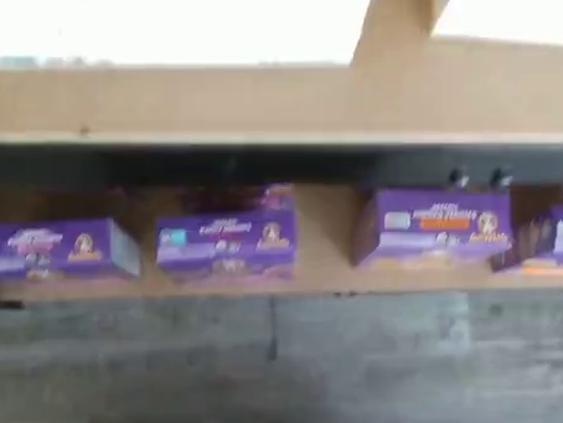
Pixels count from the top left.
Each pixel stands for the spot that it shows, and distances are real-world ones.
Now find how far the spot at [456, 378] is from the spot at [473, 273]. approximately 151 millimeters
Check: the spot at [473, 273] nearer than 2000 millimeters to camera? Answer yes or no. yes
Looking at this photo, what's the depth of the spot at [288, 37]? approximately 277 millimeters
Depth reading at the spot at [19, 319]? approximately 1023 millimeters
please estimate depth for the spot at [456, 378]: approximately 1010 millimeters
